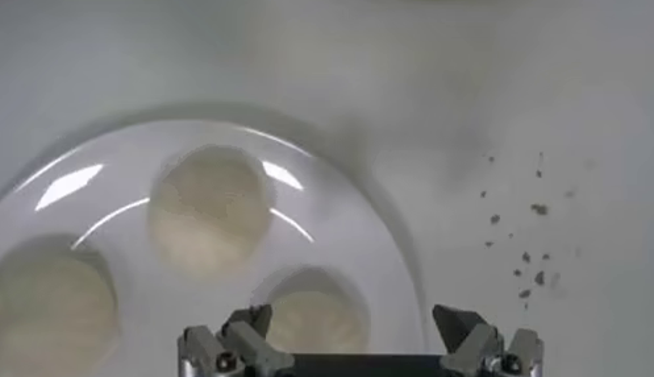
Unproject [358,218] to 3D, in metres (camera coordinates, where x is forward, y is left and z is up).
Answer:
(0.312, -0.023, -0.022)

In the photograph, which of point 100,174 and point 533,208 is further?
point 533,208

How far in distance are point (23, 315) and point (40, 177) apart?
0.092m

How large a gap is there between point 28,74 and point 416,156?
0.994ft

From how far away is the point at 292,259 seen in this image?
0.319 meters

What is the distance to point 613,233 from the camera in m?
0.363

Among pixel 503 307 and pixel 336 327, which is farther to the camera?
pixel 503 307

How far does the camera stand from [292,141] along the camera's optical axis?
0.342 metres

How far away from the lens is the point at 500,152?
0.363 metres

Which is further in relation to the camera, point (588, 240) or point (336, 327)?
point (588, 240)

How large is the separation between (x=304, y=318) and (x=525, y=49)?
297 millimetres

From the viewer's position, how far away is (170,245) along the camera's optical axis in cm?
28.8

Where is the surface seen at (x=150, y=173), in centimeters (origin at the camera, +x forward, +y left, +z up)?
(30.7, 12.5, 1.0)

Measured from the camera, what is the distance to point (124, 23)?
0.341 metres

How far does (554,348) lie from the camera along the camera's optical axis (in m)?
0.342

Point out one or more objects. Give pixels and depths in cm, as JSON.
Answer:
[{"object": "plate", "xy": [342, 191], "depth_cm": 31.2}]

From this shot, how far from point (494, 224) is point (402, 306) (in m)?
0.109

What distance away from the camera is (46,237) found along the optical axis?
293 mm
